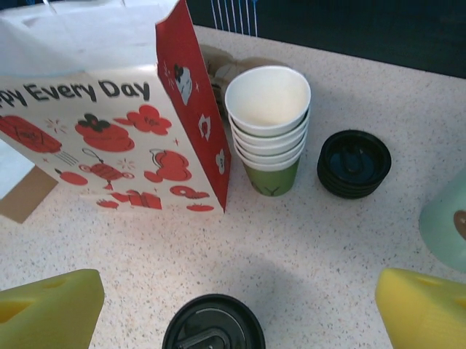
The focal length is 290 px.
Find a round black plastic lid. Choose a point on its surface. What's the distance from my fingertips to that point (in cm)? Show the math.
Where the fingertips would meet: pixel (238, 283), depth ~ 9.3 cm
Round black plastic lid: pixel (354, 158), depth ~ 39.6 cm
Forward = object depth - fingertip depth = 39.6 - 9.3 = 30.3 cm
Right of the fingertips ~ 16.7 cm
Down from the fingertips ~ -6.2 cm
Total distance = sqrt(forward**2 + right**2 + down**2) = sqrt(30.3**2 + 16.7**2 + (-6.2)**2) = 35.1 cm
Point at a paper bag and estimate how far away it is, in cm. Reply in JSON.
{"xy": [117, 119], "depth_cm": 26.0}
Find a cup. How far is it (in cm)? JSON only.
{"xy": [267, 98], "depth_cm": 33.3}
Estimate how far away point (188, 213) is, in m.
0.434
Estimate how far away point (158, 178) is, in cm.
34.4
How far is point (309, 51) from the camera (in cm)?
59.3
